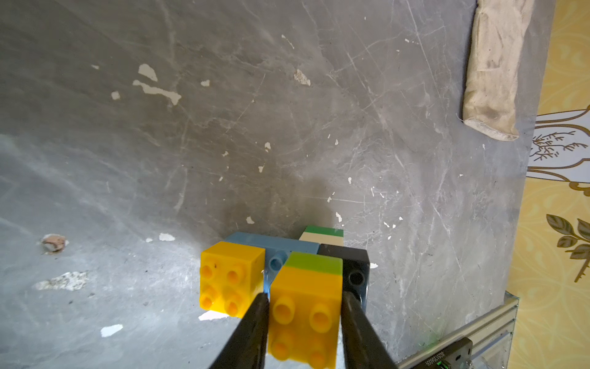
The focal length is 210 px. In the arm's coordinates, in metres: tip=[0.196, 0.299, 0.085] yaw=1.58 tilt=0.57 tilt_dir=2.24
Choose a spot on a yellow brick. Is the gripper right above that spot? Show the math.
Yellow brick: at (232, 263)
Where the gripper would land: (303, 302)
Gap right in the picture ≈ -0.027 m
Gap up in the picture ≈ 0.010 m
Picture right, in the arm's axes = (cos(yaw), sin(yaw)) = (cos(1.58), sin(1.58)) = (-0.009, 1.000)
Picture up, in the arm's axes = (-sin(yaw), cos(yaw)) = (-1.000, -0.009)
Move = gap right × picture right + gap up × picture up = -0.027 × (-0.009, 1.000) + 0.010 × (-1.000, -0.009) = (-0.010, -0.027) m
New position = tip + move = (0.196, 0.299) + (-0.010, -0.027) = (0.186, 0.272) m
Length of the move = √((-0.010)² + (-0.027)²) = 0.029 m
Lined up (within 0.02 m)? 0.029 ≥ 0.02, so no
